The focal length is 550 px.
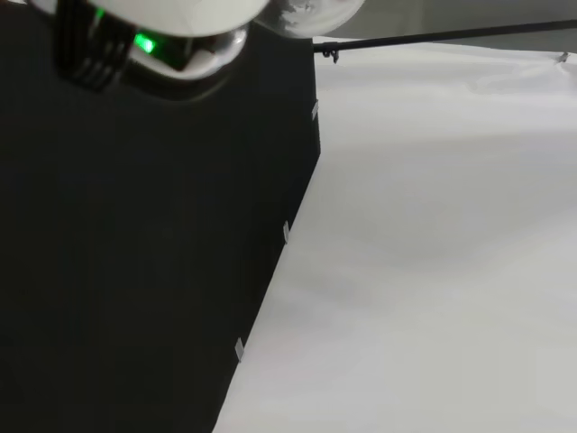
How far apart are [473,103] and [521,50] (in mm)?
268

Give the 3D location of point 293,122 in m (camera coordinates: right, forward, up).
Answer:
(0.004, 0.976, 0.169)

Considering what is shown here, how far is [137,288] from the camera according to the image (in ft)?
1.782

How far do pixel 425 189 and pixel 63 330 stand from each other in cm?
77.5

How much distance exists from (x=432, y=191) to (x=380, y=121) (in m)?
0.251

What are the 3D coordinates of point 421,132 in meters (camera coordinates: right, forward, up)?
(0.281, 1.190, 0.184)

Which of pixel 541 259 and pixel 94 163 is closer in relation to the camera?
pixel 94 163

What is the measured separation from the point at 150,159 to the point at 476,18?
3.655ft

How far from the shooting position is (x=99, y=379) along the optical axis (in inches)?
19.69

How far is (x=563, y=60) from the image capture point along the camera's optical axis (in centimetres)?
132.2

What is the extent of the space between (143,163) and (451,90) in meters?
0.946

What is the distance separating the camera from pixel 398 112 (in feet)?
4.102

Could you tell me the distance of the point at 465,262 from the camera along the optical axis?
3.057ft

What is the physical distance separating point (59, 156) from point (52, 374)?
0.172 m

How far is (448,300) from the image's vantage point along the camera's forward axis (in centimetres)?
88.3

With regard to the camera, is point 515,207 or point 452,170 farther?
point 452,170

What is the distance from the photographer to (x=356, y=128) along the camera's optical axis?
1224 millimetres

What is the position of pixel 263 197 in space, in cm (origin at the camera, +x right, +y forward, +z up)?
(-4.3, 87.0, 3.2)

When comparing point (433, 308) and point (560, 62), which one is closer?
point (433, 308)

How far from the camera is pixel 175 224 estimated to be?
0.601 meters

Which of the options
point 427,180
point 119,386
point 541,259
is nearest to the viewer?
point 119,386

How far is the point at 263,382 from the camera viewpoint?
2.691 feet

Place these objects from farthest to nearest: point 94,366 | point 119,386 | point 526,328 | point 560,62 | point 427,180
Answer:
point 560,62, point 427,180, point 526,328, point 119,386, point 94,366
